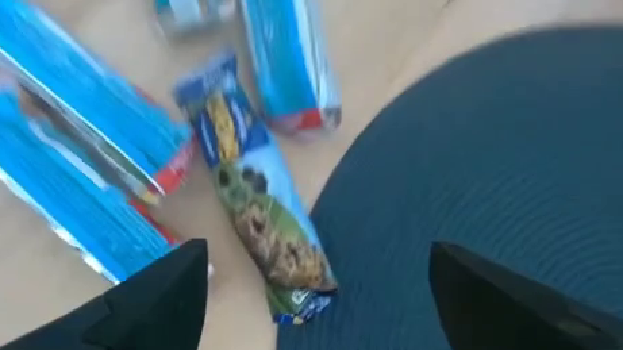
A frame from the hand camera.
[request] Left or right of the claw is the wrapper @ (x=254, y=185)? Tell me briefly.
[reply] My answer: left.
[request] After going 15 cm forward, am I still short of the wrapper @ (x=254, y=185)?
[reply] No.
